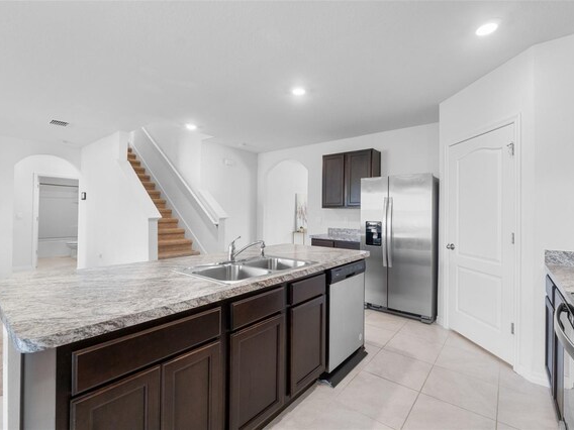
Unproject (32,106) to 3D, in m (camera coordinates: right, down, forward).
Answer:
(-3.03, -1.30, 3.63)

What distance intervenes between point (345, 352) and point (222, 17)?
2.63 m

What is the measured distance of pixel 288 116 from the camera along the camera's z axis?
3.92m

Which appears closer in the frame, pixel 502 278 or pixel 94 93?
pixel 502 278

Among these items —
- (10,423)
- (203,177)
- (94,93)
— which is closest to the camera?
(10,423)

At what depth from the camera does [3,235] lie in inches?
203

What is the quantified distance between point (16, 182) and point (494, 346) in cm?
887

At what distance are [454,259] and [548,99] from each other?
1653 millimetres

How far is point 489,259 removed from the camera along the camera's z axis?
264 cm

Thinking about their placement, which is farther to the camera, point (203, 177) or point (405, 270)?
point (203, 177)

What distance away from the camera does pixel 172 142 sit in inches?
228

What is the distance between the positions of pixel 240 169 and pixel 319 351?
180 inches

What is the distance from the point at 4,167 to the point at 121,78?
3970 mm

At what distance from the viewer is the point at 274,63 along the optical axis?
8.28 ft

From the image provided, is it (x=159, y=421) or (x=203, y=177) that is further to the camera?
(x=203, y=177)

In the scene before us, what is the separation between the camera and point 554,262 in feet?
7.03

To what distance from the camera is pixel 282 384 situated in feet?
6.02

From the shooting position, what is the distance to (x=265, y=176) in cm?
638

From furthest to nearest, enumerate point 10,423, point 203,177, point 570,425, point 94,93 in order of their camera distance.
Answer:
point 203,177
point 94,93
point 570,425
point 10,423

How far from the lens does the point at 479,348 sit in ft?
9.06

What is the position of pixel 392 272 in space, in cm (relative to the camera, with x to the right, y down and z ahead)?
(134, 72, 369)

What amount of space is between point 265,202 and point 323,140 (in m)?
1.90

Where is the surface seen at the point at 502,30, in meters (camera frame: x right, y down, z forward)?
(1.52, -1.30, 2.03)
